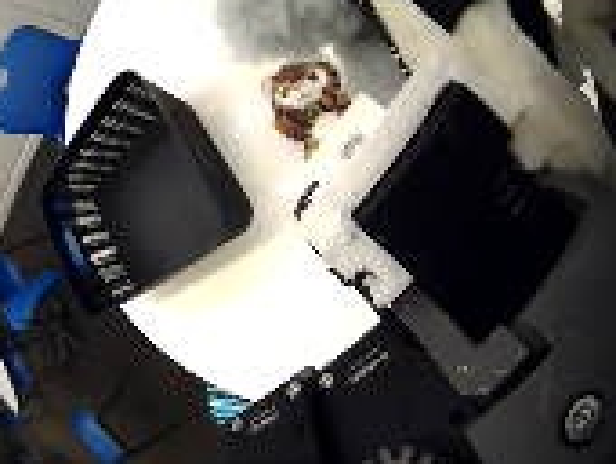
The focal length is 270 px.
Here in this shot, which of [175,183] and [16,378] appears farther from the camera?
[16,378]

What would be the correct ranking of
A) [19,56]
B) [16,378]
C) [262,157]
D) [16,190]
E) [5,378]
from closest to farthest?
[262,157]
[19,56]
[5,378]
[16,378]
[16,190]

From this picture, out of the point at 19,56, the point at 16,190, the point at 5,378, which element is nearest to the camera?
the point at 19,56

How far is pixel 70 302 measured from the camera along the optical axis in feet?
5.895

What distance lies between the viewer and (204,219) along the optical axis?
43.0cm

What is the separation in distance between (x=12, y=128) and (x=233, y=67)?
96.3 cm

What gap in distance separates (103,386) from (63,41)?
2.666 m

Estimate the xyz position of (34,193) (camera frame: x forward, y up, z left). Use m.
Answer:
(1.744, 0.352, 2.597)

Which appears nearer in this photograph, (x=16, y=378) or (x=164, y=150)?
(x=164, y=150)

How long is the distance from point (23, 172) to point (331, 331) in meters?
3.182

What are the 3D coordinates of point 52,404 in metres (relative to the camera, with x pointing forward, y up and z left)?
(2.193, -2.473, 3.122)

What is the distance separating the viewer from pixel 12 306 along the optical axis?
677mm

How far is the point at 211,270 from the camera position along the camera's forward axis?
17.72 inches

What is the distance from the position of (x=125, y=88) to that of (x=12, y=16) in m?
1.688

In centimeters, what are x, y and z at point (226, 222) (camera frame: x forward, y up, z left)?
(30.4, 1.0, 9.2)

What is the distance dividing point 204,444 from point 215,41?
7.509 feet

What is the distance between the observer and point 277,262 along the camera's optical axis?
0.423 meters

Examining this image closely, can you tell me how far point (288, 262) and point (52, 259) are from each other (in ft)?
8.452

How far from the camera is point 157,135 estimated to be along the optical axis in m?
0.430

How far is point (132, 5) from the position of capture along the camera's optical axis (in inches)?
15.64

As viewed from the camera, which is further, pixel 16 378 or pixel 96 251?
pixel 16 378

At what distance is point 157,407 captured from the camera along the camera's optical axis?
1656 mm

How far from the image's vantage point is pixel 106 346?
1728mm
